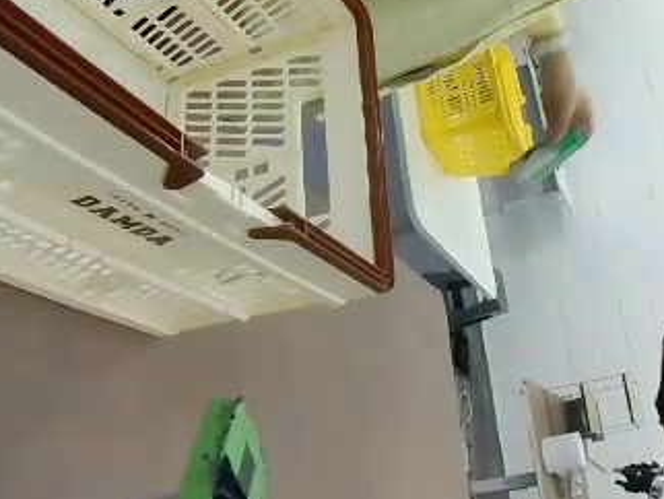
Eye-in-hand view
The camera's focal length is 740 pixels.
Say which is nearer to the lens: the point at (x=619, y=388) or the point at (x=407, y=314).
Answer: I'd say the point at (x=407, y=314).
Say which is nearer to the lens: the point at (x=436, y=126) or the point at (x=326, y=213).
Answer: I'd say the point at (x=326, y=213).
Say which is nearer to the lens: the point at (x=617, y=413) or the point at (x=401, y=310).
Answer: I'd say the point at (x=401, y=310).
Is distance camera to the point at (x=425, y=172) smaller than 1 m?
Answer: Nope.
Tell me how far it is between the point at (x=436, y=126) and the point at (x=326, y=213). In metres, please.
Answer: They're about 1.11 m apart.
